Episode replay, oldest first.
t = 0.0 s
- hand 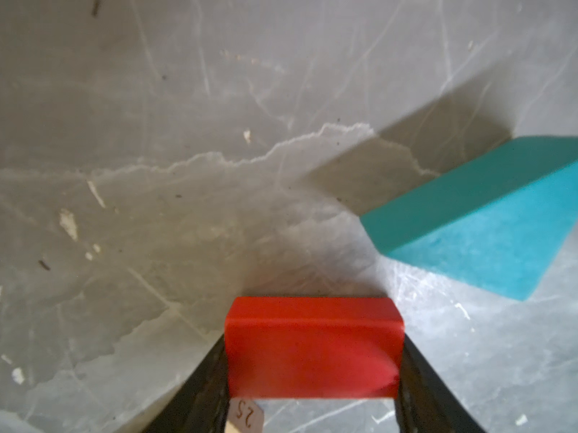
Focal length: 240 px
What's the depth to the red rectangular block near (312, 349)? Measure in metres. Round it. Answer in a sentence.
The camera is separated from the red rectangular block near (312, 349) by 0.08 metres.
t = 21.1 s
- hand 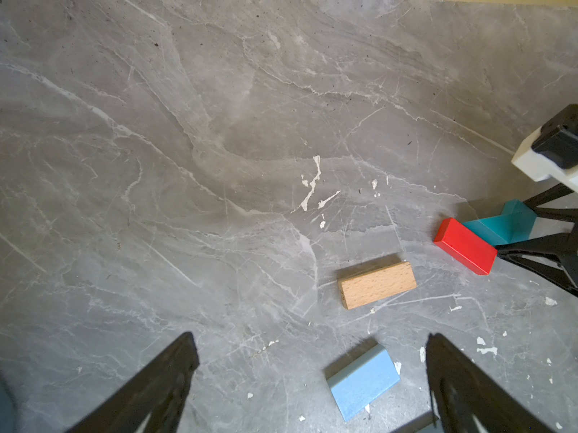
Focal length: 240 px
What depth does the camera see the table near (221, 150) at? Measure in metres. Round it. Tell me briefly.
The table near (221, 150) sits 0.26 metres from the camera.
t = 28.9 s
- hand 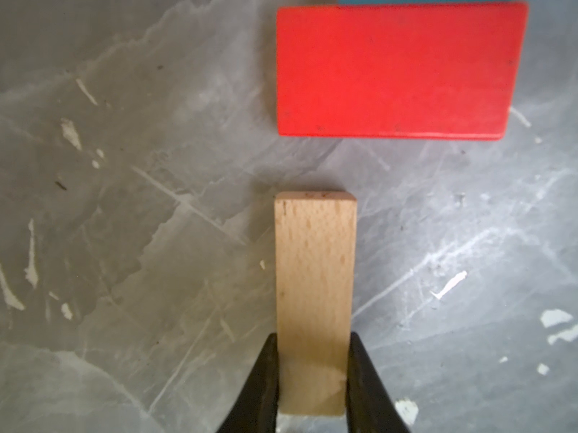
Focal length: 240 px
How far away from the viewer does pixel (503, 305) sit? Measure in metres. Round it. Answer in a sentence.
The estimated depth of pixel (503, 305) from the camera is 0.08 metres.
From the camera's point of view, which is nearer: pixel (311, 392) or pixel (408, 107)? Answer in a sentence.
Between pixel (311, 392) and pixel (408, 107), the one closer to the camera is pixel (408, 107).
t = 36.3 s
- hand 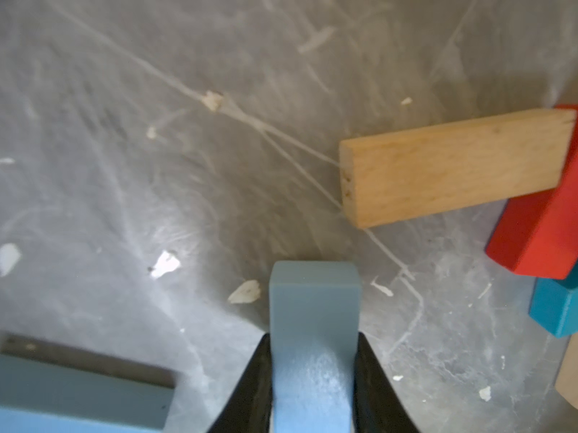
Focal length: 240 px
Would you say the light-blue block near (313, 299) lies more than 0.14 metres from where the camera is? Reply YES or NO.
NO
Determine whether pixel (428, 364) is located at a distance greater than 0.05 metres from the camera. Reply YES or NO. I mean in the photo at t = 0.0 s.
YES
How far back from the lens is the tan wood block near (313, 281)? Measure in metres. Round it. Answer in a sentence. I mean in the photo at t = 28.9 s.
The distance between the camera and the tan wood block near (313, 281) comes out to 0.08 metres.
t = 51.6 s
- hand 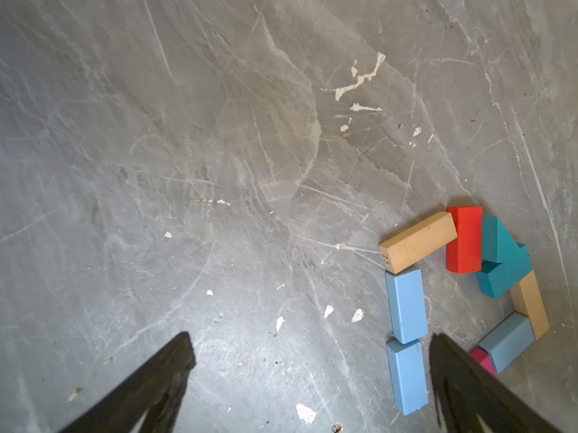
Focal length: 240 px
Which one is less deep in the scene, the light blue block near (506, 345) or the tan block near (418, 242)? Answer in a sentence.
Of the two, the light blue block near (506, 345) and the tan block near (418, 242), the one nearest the camera is the tan block.
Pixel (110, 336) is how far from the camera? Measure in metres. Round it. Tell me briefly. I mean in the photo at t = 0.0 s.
The depth of pixel (110, 336) is 0.10 metres.
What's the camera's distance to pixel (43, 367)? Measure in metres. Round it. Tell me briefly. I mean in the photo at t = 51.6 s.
Looking through the camera, pixel (43, 367) is about 0.17 metres away.
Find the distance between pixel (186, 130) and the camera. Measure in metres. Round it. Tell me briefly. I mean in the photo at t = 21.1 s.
Pixel (186, 130) appears at a camera distance of 0.26 metres.
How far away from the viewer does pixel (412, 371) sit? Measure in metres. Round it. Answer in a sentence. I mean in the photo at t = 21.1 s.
From where the picture was taken, pixel (412, 371) is about 0.23 metres away.
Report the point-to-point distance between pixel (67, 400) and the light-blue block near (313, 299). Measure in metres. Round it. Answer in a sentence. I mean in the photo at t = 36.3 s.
The segment joining pixel (67, 400) and the light-blue block near (313, 299) has a length of 0.09 metres.
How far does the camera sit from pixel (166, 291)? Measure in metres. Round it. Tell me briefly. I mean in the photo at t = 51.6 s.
The image puts pixel (166, 291) at a depth of 0.18 metres.
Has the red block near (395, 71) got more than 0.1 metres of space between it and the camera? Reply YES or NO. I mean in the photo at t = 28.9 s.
NO
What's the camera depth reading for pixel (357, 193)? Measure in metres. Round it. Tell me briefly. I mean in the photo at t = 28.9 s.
The camera is separated from pixel (357, 193) by 0.08 metres.
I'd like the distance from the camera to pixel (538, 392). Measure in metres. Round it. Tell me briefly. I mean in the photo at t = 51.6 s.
The distance between the lens and pixel (538, 392) is 0.28 metres.
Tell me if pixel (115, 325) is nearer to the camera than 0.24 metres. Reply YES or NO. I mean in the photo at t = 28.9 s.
YES
